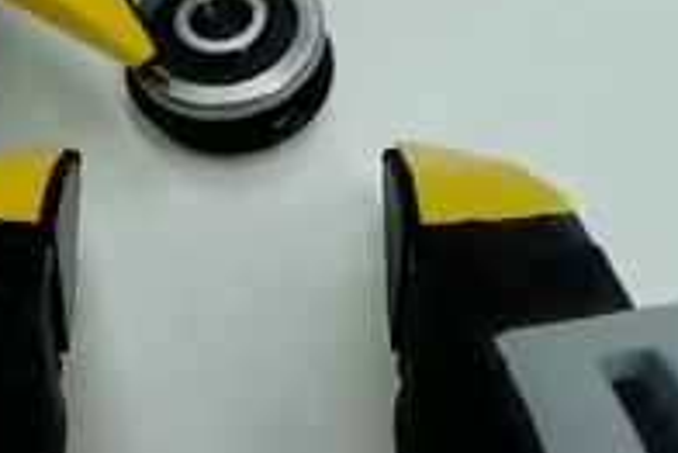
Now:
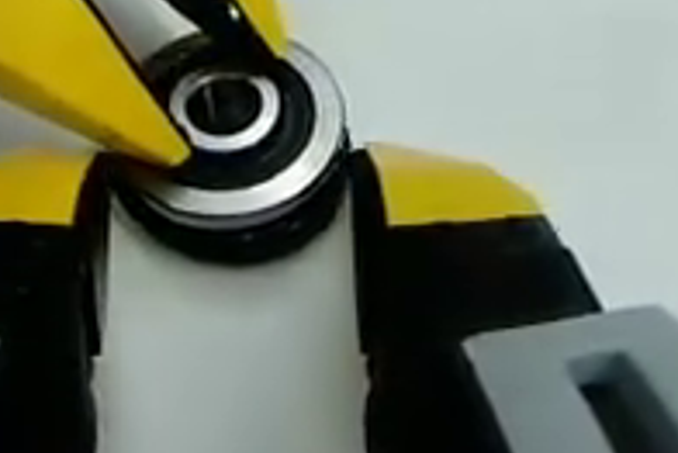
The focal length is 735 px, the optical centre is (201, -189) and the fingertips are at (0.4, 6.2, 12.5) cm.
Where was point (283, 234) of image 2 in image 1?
[271, 127]
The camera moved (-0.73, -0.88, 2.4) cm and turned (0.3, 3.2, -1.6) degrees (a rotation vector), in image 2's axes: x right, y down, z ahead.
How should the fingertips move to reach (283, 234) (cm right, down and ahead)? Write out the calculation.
Same point in image 1: (271, 127)
Lens distortion: too large to triangulate
Estimated depth ~ 11.0 cm
Right of the camera ~ 1.4 cm
Down from the camera ~ 7.2 cm
From the fingertips = (right, down, depth) - fingertips = (1.4, 7.2, 11.0) - (0.4, 6.2, 12.5) = (1.0, 1.0, -1.5) cm
Between the fingers? maybe
